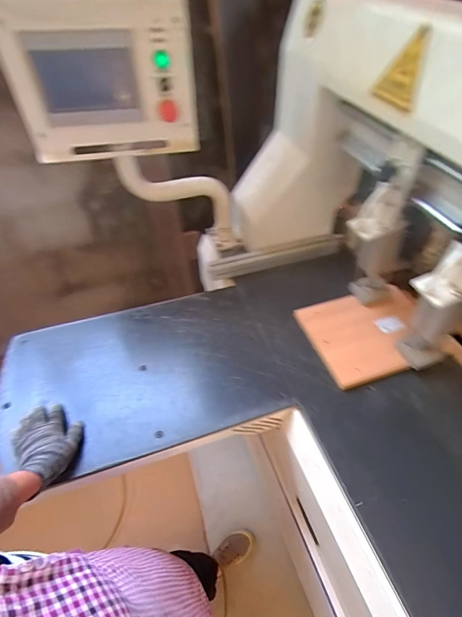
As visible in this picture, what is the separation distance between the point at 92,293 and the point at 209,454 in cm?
95.2

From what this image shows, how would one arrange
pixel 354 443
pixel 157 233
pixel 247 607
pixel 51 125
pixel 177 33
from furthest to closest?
pixel 157 233 → pixel 247 607 → pixel 51 125 → pixel 177 33 → pixel 354 443

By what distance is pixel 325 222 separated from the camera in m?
1.098

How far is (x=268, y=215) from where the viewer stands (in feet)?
3.386

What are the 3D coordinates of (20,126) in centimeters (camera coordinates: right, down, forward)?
(-64.8, -54.9, 112.2)

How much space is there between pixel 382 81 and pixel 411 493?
2.361ft

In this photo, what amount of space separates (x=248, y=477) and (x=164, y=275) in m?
1.051

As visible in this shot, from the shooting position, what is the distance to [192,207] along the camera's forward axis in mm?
1509

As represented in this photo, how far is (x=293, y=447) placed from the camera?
0.653m

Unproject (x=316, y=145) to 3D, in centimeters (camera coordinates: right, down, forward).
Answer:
(21.0, -38.5, 84.5)

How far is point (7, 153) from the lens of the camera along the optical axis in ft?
3.991

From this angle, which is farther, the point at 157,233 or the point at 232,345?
the point at 157,233

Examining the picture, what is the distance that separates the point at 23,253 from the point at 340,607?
1653 millimetres

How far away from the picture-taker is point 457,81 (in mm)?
501

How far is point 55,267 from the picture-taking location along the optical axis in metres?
1.555

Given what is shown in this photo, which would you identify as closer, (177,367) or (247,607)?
(177,367)

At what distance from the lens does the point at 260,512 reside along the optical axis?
4.097ft

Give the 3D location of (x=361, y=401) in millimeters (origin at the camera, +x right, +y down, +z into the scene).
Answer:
(280, 202, 681)

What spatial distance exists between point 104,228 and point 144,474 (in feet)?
3.482

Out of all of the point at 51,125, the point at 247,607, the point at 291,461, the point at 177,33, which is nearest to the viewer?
the point at 177,33

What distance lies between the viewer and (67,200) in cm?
140.1

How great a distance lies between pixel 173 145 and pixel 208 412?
2.056 feet
